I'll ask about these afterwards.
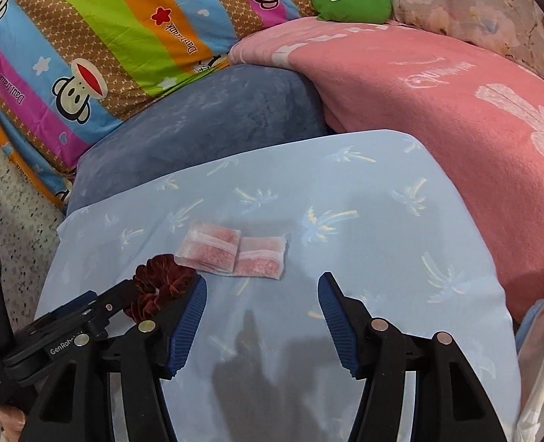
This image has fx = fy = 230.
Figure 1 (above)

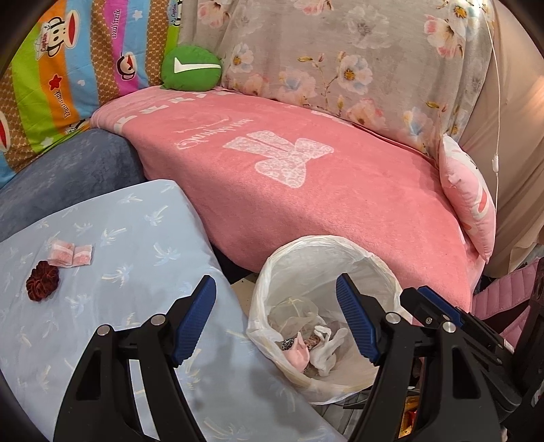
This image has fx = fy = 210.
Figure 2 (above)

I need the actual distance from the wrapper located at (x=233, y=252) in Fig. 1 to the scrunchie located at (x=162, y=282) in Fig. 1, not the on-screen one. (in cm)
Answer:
It comes to 7.3 centimetres.
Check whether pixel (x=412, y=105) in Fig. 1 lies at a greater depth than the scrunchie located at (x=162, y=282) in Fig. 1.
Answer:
Yes.
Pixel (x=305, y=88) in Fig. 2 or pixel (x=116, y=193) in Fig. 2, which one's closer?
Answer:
Looks like pixel (x=116, y=193) in Fig. 2.
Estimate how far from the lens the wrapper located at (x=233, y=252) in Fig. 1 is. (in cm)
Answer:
Estimated at 20.1 centimetres.
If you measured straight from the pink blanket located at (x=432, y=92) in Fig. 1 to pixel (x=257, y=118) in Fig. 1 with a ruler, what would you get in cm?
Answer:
Close to 38.2 centimetres.
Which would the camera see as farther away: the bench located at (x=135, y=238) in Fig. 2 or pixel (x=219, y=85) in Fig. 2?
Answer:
Pixel (x=219, y=85) in Fig. 2 is deeper.
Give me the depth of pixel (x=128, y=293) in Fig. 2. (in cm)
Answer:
Approximately 22.1 centimetres.
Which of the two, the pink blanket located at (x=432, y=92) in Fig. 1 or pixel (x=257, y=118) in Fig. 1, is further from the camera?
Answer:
Pixel (x=257, y=118) in Fig. 1.
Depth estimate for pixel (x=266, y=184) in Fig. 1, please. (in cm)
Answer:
26.1 centimetres from the camera.
